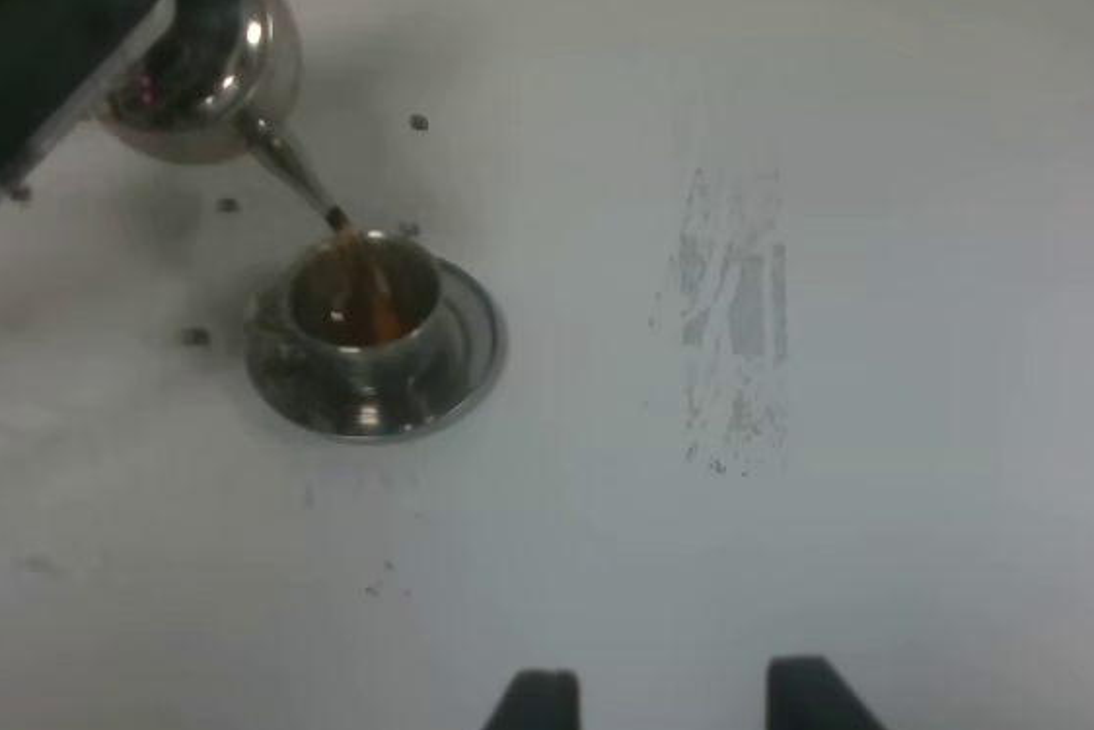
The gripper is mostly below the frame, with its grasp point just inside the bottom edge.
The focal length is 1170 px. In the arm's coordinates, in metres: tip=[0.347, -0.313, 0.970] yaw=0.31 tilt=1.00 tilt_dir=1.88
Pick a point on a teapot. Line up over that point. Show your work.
Teapot: at (199, 57)
Going straight down, the gripper lands: below the picture
Error right in the picture ≈ -0.121 m
Error up in the picture ≈ 0.237 m
Picture right, in the arm's axes = (cos(yaw), sin(yaw)) = (cos(0.31), sin(0.31)) = (0.952, 0.305)
Picture up, in the arm's axes = (-sin(yaw), cos(yaw)) = (-0.305, 0.952)
Move = error right × picture right + error up × picture up = -0.121 × (0.952, 0.305) + 0.237 × (-0.305, 0.952) = (-0.187, 0.189) m
New position = tip + move = (0.347, -0.313) + (-0.187, 0.189) = (0.160, -0.124) m
Distance to move = √((-0.187)² + 0.189²) = 0.266 m
Already lined up (within 0.02 m)? 0.266 ≥ 0.02, so no
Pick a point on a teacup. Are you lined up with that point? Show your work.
Teacup: at (361, 312)
Going straight down, the gripper lands: below the picture
Error right in the picture ≈ -0.096 m
Error up in the picture ≈ 0.240 m
Picture right, in the arm's axes = (cos(yaw), sin(yaw)) = (cos(0.31), sin(0.31)) = (0.952, 0.305)
Picture up, in the arm's axes = (-sin(yaw), cos(yaw)) = (-0.305, 0.952)
Move = error right × picture right + error up × picture up = -0.096 × (0.952, 0.305) + 0.240 × (-0.305, 0.952) = (-0.165, 0.199) m
New position = tip + move = (0.347, -0.313) + (-0.165, 0.199) = (0.182, -0.114) m
Distance to move = √((-0.165)² + 0.199²) = 0.259 m
Lined up (within 0.02 m)? 0.259 ≥ 0.02, so no
